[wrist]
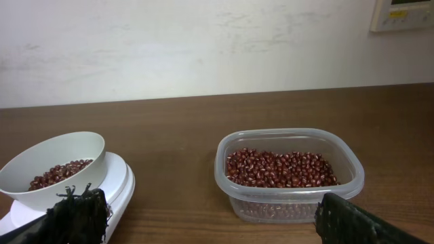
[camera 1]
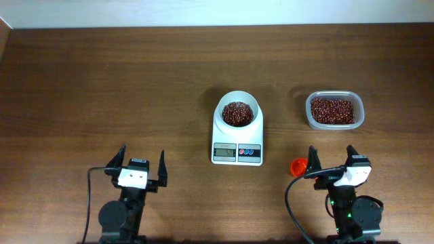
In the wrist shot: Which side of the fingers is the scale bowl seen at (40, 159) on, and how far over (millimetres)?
Left: 250 mm.

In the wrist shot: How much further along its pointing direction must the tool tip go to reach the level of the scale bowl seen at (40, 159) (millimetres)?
About 186 mm.

